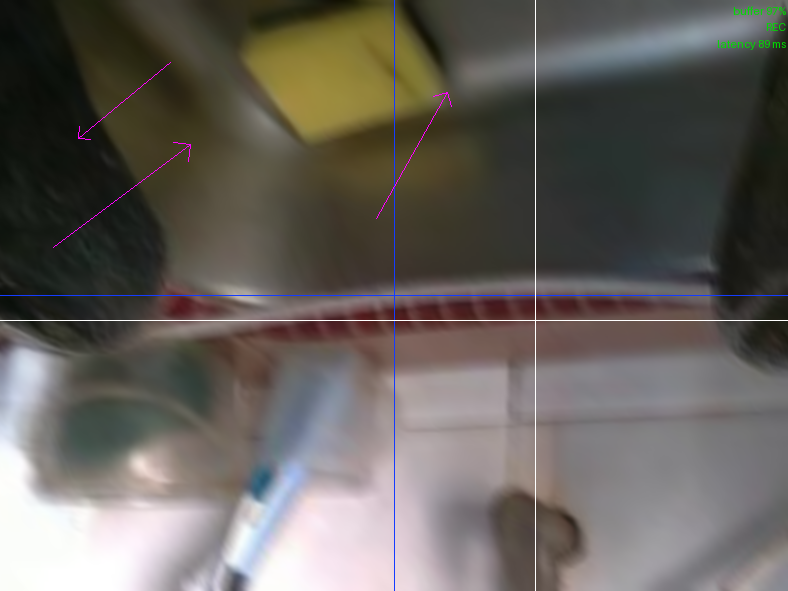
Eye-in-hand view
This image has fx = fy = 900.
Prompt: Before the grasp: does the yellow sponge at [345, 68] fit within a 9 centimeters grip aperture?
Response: Yes

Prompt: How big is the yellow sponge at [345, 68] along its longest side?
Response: 10 centimeters

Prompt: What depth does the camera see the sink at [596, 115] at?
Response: 49 centimeters

